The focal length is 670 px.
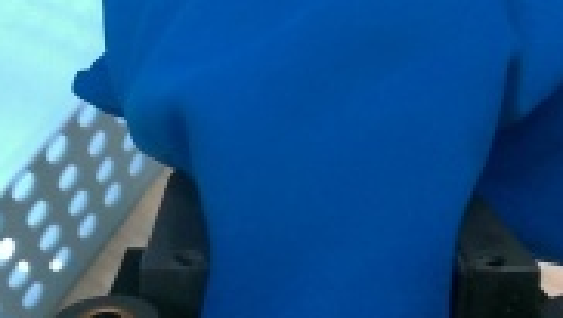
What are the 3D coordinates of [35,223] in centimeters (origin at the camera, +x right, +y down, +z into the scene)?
(-7.4, 2.0, 19.9)

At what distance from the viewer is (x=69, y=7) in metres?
0.325

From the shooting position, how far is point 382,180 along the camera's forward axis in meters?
0.071

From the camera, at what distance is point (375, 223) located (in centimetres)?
6.9

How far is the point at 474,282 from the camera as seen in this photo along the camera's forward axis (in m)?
0.070

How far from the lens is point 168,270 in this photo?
70 mm

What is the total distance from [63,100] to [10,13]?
0.210ft

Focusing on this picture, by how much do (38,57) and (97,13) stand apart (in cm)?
3.7

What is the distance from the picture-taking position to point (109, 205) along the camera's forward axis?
0.240 meters

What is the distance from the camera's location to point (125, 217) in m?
0.256

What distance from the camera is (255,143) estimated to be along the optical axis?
7.3 centimetres

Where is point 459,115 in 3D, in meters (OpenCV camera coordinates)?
(0.019, -0.005, 0.073)

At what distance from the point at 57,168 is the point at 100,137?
22 millimetres

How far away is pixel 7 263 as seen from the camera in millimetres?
193

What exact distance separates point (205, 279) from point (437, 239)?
0.079 feet

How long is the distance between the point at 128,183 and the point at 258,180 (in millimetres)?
184

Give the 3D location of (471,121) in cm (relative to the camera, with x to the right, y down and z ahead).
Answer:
(2.0, -0.4, 7.3)
